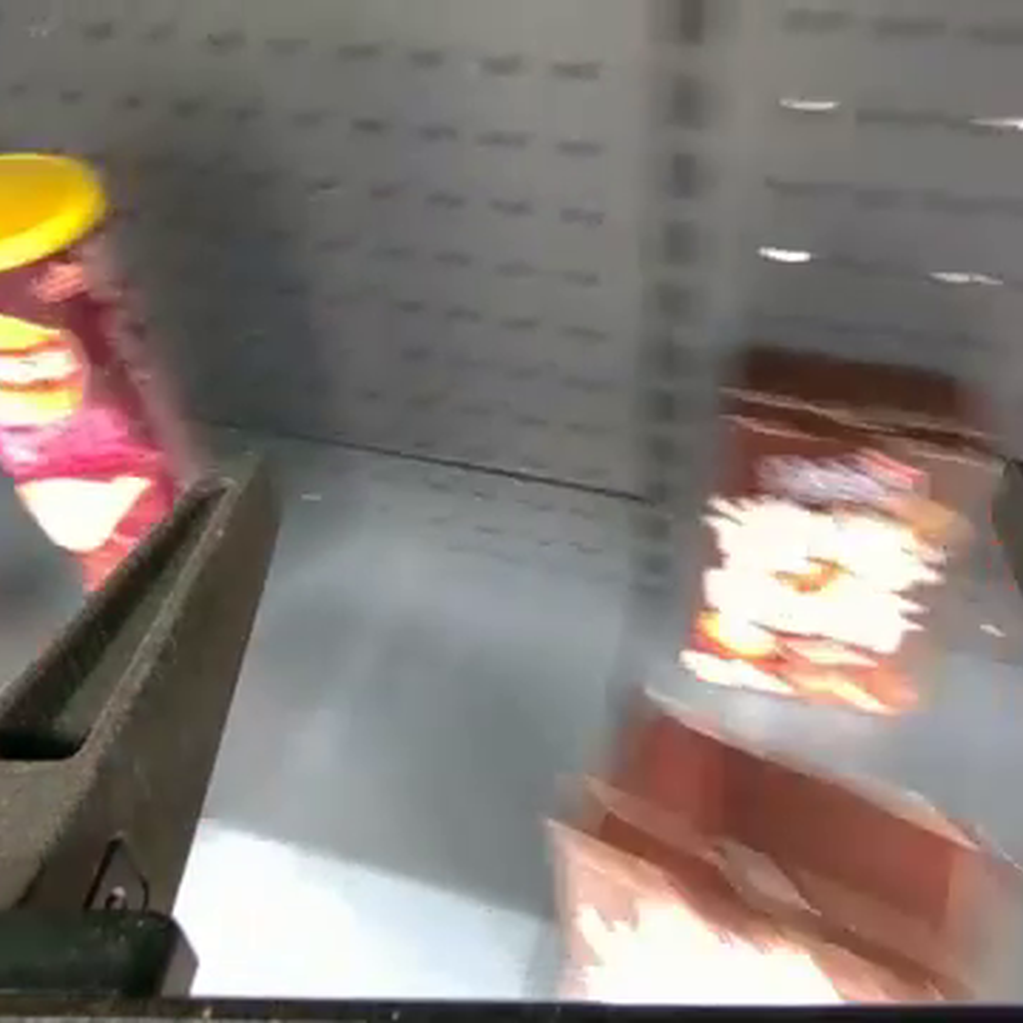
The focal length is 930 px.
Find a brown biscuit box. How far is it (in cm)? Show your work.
Pixel: (845, 521)
Opposite edges: (709, 510), (959, 551)
Apparent size = sqrt((959 - 709)^2 + (551 - 510)^2) = 253 px
Physical size: about 9.2 cm
Depth = focal length * physical size / apparent size = 930 * 9.2 / 253 = 33.8 cm
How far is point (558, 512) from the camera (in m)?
0.430
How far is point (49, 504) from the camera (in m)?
0.367
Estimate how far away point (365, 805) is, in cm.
38.3
